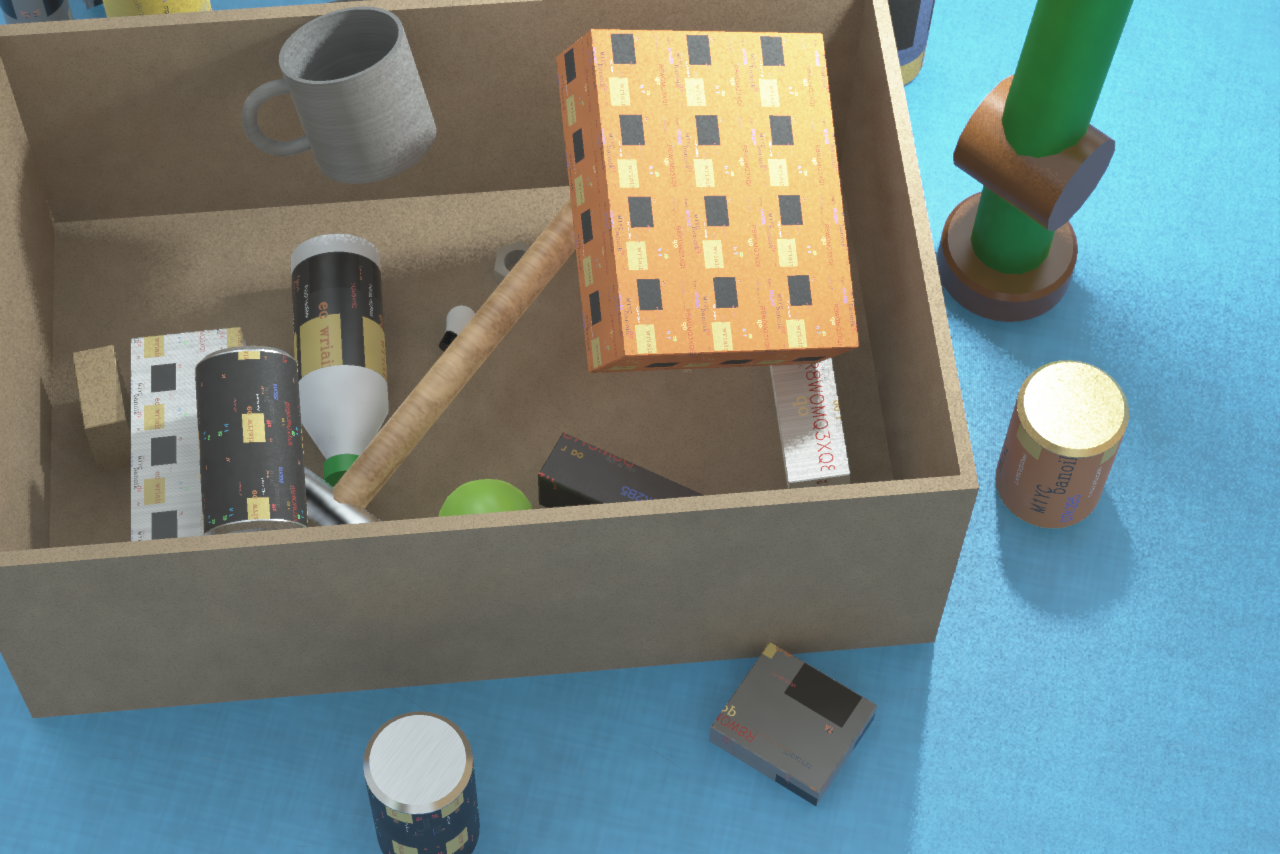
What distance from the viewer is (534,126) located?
1795 millimetres

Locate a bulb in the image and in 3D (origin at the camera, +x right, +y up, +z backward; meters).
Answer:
[455,324], at (-0.131, 0.073, -1.780)

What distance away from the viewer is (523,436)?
1758 mm

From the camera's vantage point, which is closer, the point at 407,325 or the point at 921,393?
the point at 921,393

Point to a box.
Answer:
(104, 406)

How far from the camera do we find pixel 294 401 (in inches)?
63.59

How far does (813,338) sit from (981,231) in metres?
0.228

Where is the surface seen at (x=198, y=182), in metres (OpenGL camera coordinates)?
(-0.319, 0.176, -1.813)

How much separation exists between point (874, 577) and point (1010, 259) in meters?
0.306

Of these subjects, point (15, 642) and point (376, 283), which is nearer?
point (15, 642)

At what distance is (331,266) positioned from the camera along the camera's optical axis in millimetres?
1750

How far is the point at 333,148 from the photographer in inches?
64.73

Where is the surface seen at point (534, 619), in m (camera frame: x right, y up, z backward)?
(-0.067, -0.122, -1.595)

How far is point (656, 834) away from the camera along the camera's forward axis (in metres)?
1.619

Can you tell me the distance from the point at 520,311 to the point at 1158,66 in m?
0.565

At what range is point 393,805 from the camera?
149.9cm

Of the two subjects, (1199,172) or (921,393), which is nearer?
(921,393)

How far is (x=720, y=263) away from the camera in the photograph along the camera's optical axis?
158.9 cm

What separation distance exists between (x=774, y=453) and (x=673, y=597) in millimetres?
203
